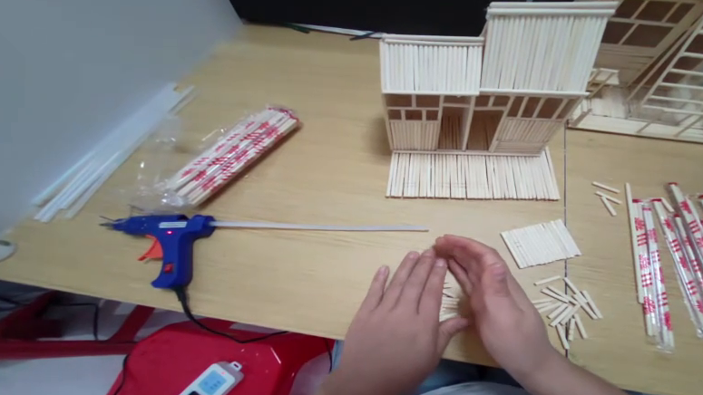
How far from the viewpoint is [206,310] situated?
31.8cm

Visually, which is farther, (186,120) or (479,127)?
(186,120)

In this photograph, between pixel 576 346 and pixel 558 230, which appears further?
pixel 558 230

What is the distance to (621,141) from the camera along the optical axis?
34.5cm

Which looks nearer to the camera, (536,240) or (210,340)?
(536,240)

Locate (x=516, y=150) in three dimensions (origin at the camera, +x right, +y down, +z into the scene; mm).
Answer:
(213, -82, 346)

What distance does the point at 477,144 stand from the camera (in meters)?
0.379

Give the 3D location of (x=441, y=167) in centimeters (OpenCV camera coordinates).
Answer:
(11.9, -5.3, 36.6)

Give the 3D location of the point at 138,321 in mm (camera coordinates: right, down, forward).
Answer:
(-626, 500, 971)

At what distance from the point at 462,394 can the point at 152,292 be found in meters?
0.369

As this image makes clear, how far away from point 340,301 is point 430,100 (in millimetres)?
293

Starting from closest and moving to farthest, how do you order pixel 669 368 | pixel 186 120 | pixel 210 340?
pixel 669 368
pixel 186 120
pixel 210 340

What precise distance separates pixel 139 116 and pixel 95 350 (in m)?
0.937

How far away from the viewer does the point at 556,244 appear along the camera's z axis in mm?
275

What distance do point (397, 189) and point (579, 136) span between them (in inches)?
11.05

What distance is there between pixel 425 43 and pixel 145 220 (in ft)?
1.264

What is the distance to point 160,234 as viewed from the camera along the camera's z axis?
1.193 ft

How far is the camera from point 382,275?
0.963ft

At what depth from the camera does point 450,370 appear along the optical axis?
0.325m

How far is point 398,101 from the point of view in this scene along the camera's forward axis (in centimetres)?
31.3

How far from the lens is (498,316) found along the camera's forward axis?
0.578 feet

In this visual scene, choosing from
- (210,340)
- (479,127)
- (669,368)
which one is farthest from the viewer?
(210,340)

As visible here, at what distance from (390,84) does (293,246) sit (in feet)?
0.817
